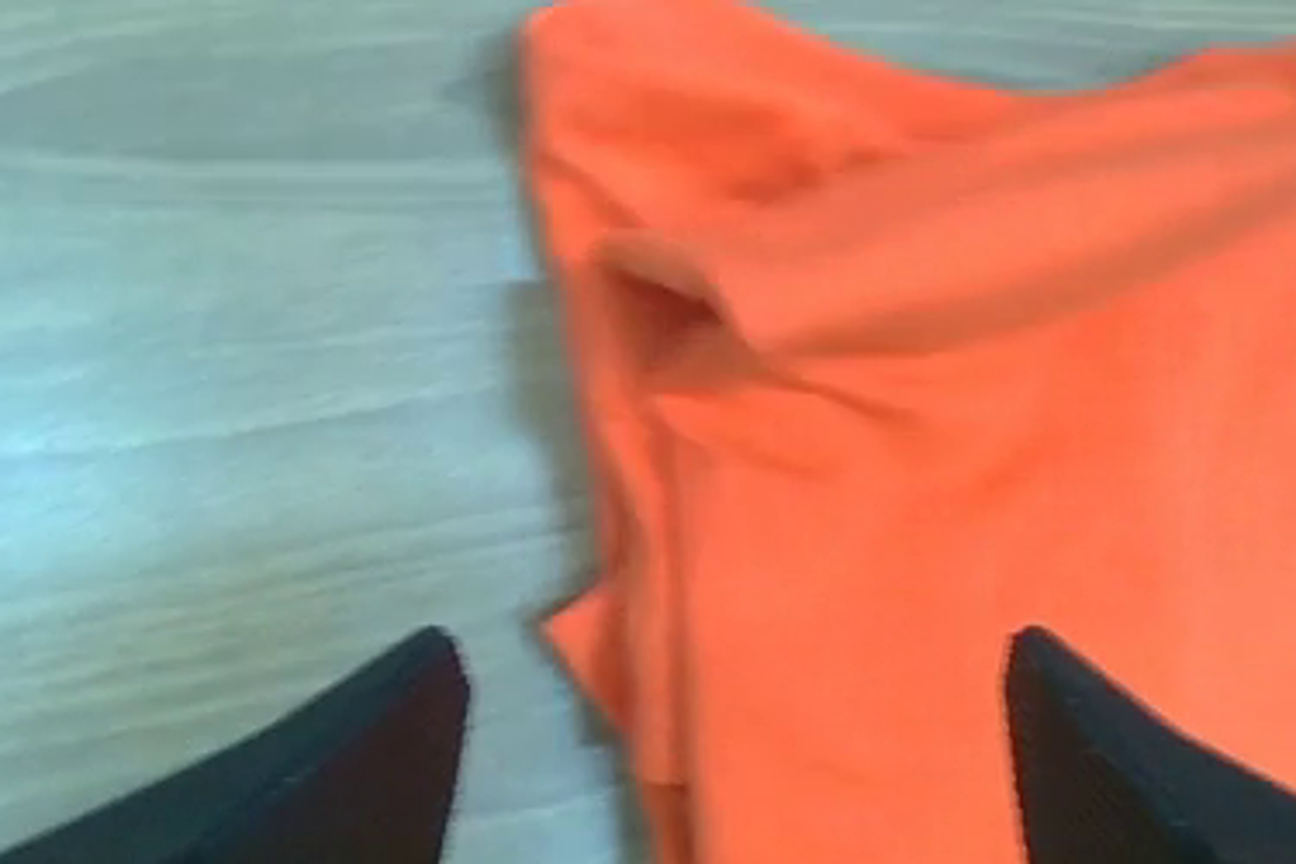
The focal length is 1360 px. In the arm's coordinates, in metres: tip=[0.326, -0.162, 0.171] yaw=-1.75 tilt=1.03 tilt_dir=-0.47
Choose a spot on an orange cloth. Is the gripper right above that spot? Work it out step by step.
Orange cloth: pixel (955, 364)
Where the gripper would land: (440, 620)
Offset right in the picture ≈ 0.129 m
Offset up in the picture ≈ 0.064 m
Picture right, in the arm's axes = (cos(yaw), sin(yaw)) = (cos(-1.75), sin(-1.75)) = (-0.178, -0.984)
Picture up, in the arm's axes = (-sin(yaw), cos(yaw)) = (0.984, -0.178)
Move = offset right × picture right + offset up × picture up = 0.129 × (-0.178, -0.984) + 0.064 × (0.984, -0.178) = (0.040, -0.138) m
New position = tip + move = (0.326, -0.162) + (0.040, -0.138) = (0.366, -0.300) m
Length of the move = √(0.040² + (-0.138)²) = 0.144 m
Lined up (within 0.02 m)? 0.144 ≥ 0.02, so no
